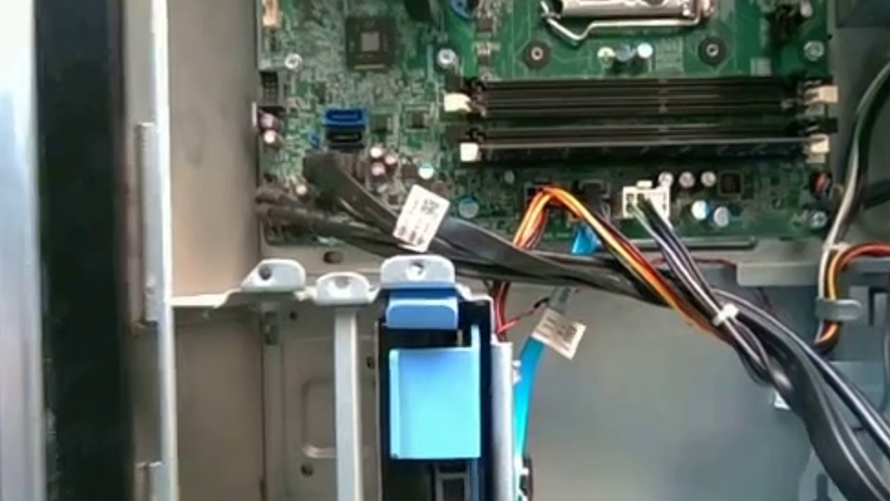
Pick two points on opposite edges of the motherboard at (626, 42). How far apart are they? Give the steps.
Real size ≈ 24.4 cm
Edge pixels: (258, 42), (828, 42)
Apparent size = 828 − 258 = 570 px
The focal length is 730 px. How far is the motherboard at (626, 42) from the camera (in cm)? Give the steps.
Distance from the camera = focal length × real size / apparent size = 730 × 24.4 / 570 = 31.2 cm
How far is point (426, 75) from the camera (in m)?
0.310
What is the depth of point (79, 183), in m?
0.154
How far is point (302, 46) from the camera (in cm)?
31.0
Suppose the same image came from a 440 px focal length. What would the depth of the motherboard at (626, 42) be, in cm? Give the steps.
Distance from the camera = focal length × real size / apparent size = 440 × 24.4 / 570 = 18.8 cm
